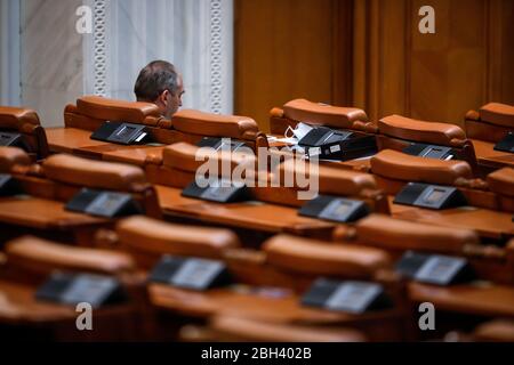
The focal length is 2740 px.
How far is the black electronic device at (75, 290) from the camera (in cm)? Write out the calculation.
Opposite edges: (38, 287), (126, 295)
Actual size ≈ 24.6 cm
Apparent size = √((126 - 38)² + (295 - 287)²) = 88 px
Depth = focal length × actual size / apparent size = 2740 × 24.6 / 88 = 766.0 cm
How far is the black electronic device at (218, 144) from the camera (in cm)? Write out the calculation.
Opposite edges: (197, 143), (250, 147)
Actual size ≈ 24.6 cm
Apparent size = √((250 - 197)² + (147 - 143)²) = 53 px
Depth = focal length × actual size / apparent size = 2740 × 24.6 / 53 = 1271.8 cm
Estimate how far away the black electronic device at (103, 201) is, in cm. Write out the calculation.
Opposite edges: (67, 201), (141, 210)
Actual size ≈ 26.9 cm
Apparent size = √((141 - 67)² + (210 - 201)²) = 75 px
Depth = focal length × actual size / apparent size = 2740 × 26.9 / 75 = 982.7 cm
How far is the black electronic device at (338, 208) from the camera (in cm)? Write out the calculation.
Opposite edges: (303, 204), (368, 213)
Actual size ≈ 24.2 cm
Apparent size = √((368 - 303)² + (213 - 204)²) = 66 px
Depth = focal length × actual size / apparent size = 2740 × 24.2 / 66 = 1004.7 cm
